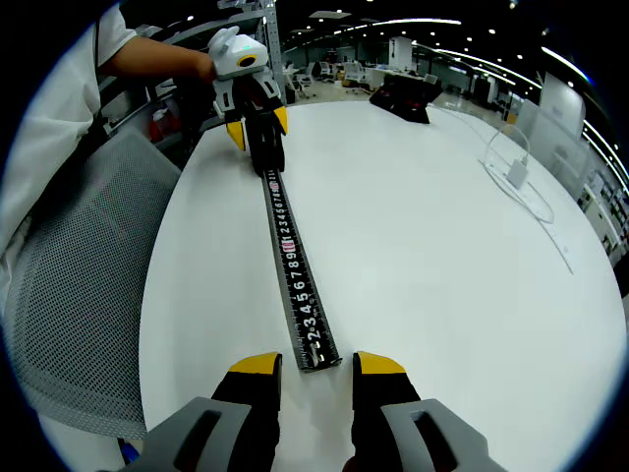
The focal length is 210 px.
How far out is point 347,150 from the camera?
287 millimetres

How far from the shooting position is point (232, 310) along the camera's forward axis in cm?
15.3

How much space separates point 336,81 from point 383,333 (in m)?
5.484

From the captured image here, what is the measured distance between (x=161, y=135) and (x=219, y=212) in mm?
1167

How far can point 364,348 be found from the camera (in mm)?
132

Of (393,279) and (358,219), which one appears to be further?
(358,219)

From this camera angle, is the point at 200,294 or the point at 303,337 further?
the point at 200,294

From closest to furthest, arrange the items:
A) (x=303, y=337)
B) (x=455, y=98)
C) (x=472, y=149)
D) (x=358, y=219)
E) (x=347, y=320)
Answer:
1. (x=303, y=337)
2. (x=347, y=320)
3. (x=358, y=219)
4. (x=472, y=149)
5. (x=455, y=98)

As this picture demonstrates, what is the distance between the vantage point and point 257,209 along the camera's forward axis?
219 millimetres

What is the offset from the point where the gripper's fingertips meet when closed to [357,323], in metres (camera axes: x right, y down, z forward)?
(0.025, -0.008, 0.018)

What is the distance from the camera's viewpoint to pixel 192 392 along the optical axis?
11.1 cm

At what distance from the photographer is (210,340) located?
0.138 m

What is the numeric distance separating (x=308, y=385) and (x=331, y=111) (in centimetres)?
53.6

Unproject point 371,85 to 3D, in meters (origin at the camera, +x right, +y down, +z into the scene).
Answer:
(1.103, -3.347, 3.154)

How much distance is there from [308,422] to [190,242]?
0.205 metres

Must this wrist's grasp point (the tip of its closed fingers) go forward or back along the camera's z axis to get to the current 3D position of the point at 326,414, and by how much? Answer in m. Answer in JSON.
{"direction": "back", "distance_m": 0.020}

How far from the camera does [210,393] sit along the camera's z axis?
0.112 metres

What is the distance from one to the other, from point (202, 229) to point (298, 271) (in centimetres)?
13.2

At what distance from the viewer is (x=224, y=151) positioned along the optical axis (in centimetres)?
33.9

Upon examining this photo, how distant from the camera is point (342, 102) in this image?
1.664 ft

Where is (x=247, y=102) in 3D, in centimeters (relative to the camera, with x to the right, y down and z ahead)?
(-11.1, -23.1, 25.5)

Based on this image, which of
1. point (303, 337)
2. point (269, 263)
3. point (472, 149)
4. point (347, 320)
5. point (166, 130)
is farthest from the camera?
point (166, 130)

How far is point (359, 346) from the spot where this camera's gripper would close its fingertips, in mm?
27

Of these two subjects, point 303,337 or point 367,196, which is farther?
point 367,196

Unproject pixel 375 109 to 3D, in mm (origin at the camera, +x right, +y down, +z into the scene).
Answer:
(150, -360, 433)

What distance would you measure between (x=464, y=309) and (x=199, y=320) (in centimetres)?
22.4

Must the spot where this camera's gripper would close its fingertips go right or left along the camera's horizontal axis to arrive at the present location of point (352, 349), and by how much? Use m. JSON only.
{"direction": "right", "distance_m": 0.020}
